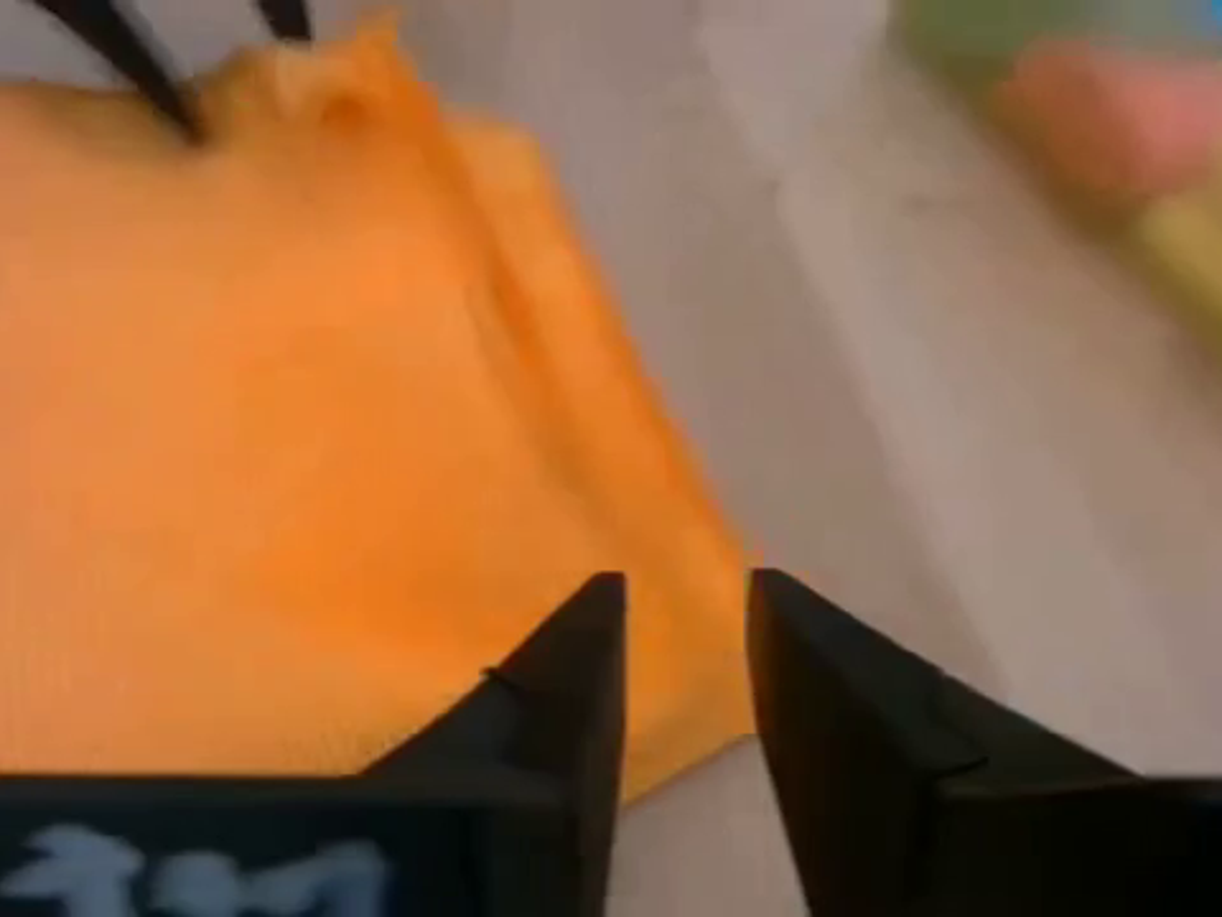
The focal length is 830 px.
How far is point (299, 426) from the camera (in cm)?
18.1
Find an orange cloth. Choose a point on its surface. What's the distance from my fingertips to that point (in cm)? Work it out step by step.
Where the fingertips would meet: at (684, 602), depth ≈ 10.9 cm
Orange cloth: at (1123, 115), depth ≈ 26.3 cm
Forward = object depth - fingertip depth = 26.3 - 10.9 = 15.4 cm
Right of the fingertips ≈ 15.7 cm
Down from the fingertips ≈ -13.0 cm
Distance = √(forward² + right² + down²) = √(15.4² + 15.7² + (-13.0)²) = 25.5 cm
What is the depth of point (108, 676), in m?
0.147
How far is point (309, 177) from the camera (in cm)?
22.4
